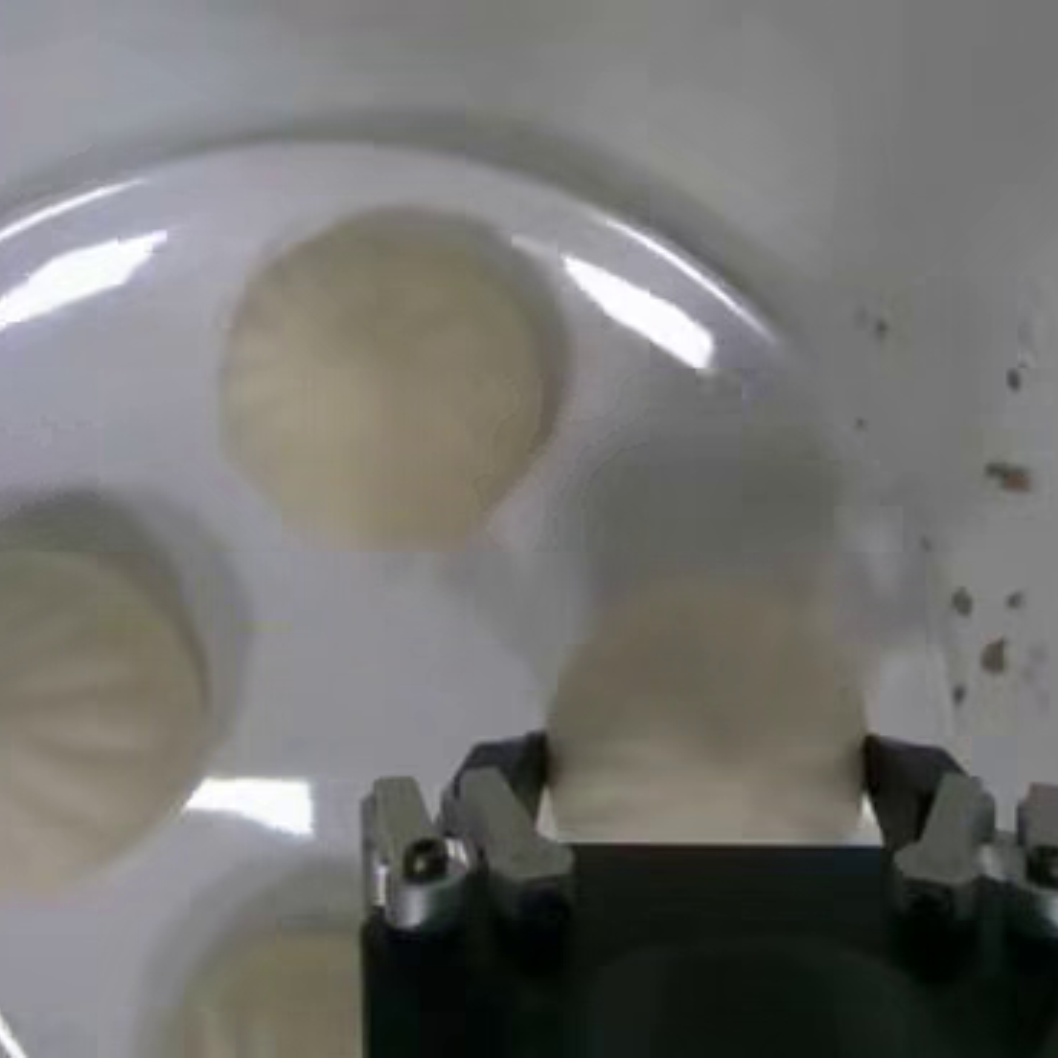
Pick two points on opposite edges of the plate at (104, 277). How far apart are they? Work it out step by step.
Actual size ≈ 20.2 cm
Edges: (93, 189), (353, 856)
Apparent size = √((353 − 93)² + (856 − 189)²) = 716 px
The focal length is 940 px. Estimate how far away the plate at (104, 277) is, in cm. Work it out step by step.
Depth = focal length × actual size / apparent size = 940 × 20.2 / 716 = 26.5 cm
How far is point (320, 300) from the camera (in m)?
0.265
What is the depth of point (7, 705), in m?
0.247
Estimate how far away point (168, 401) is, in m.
0.263
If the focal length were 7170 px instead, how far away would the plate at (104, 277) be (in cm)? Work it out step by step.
Depth = focal length × actual size / apparent size = 7170 × 20.2 / 716 = 202.3 cm
